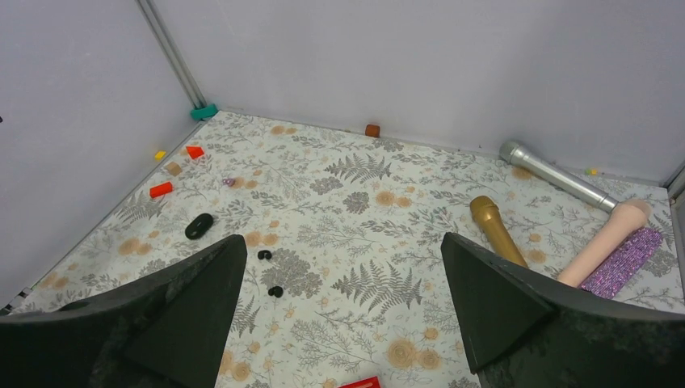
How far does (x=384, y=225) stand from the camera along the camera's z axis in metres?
0.695

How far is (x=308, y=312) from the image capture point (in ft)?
1.962

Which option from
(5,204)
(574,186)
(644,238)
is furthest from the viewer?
(5,204)

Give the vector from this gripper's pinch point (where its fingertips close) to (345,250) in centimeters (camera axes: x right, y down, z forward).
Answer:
(0.0, 8.1, 52.0)

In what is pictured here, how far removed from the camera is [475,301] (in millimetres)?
112

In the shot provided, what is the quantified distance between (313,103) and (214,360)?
0.845 metres

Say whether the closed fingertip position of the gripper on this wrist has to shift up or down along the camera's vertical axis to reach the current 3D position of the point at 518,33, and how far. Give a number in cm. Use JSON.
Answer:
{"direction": "up", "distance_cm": 29.9}

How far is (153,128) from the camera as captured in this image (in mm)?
975

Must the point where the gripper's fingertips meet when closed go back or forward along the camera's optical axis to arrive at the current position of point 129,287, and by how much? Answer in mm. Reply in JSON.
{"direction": "back", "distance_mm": 62}

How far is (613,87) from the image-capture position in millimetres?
593

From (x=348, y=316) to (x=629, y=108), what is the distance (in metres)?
0.609

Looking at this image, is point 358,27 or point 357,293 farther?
point 358,27

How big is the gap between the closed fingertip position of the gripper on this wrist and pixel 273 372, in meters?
0.479

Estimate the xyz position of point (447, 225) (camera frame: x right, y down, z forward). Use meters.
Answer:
(0.197, 0.052, 0.674)

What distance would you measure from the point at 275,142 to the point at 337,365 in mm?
582

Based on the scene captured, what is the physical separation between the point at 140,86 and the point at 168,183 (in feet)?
0.930

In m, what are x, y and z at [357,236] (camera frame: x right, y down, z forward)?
(0.023, 0.075, 0.686)

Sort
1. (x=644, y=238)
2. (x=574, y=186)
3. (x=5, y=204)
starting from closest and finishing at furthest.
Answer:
(x=644, y=238) < (x=574, y=186) < (x=5, y=204)

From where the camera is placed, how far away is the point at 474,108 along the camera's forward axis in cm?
73.1

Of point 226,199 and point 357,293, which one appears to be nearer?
point 357,293

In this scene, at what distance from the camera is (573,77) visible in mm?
608

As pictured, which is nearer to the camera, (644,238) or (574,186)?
(644,238)

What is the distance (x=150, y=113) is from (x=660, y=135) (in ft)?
3.806

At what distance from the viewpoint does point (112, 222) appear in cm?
80.9

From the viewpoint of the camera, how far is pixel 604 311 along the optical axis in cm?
6.5

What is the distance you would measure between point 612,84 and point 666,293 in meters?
0.348

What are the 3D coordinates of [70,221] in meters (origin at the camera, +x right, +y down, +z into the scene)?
(-0.662, 0.057, 0.831)
